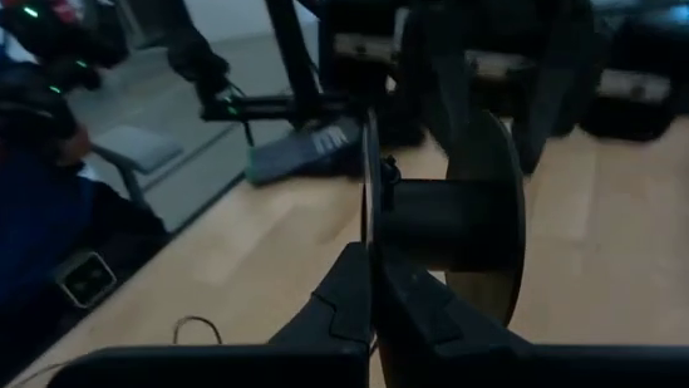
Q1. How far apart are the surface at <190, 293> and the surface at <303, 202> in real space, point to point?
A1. approx. 163 millimetres

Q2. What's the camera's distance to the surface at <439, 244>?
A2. approx. 126 millimetres

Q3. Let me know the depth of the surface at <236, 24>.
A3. approx. 3947 millimetres

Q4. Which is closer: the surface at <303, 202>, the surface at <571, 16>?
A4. the surface at <571, 16>

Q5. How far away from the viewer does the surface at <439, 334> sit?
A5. approx. 61 millimetres

